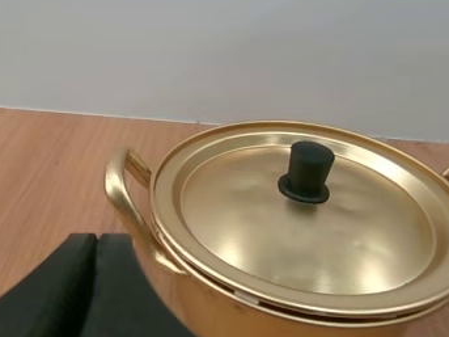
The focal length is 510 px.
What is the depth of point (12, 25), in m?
0.476
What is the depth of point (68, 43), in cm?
47.8
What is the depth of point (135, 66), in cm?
48.1
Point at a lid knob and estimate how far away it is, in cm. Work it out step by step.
Pixel: (304, 184)
Edge pixels: (302, 201), (310, 142)
Size in the image = √((310 − 302)² + (201 − 142)²) = 60 px
True size ≈ 3.0 cm
Distance from the camera = focal length × true size ÷ size in the image = 510 × 3.0 ÷ 60 = 25.5 cm
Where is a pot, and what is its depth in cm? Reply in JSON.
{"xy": [304, 239], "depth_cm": 23.9}
